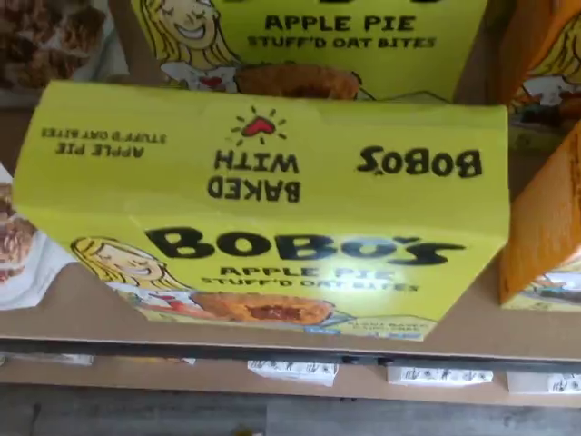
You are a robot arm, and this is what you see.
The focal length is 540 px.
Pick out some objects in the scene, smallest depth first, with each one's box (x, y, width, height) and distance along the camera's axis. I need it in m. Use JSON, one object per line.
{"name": "yellow-green snack box", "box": [15, 82, 493, 258], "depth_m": 0.166}
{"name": "orange snack box", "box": [500, 123, 81, 189], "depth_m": 0.247}
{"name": "yellow-green snack box", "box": [132, 0, 355, 101], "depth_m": 0.258}
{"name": "orange snack box", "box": [492, 0, 89, 150], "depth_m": 0.271}
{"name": "white granola bag", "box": [0, 165, 74, 146], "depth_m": 0.288}
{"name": "white granola bag", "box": [0, 0, 127, 107], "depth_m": 0.308}
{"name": "white price tag", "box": [398, 367, 95, 19], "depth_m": 0.746}
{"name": "white price tag", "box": [248, 361, 91, 25], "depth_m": 0.754}

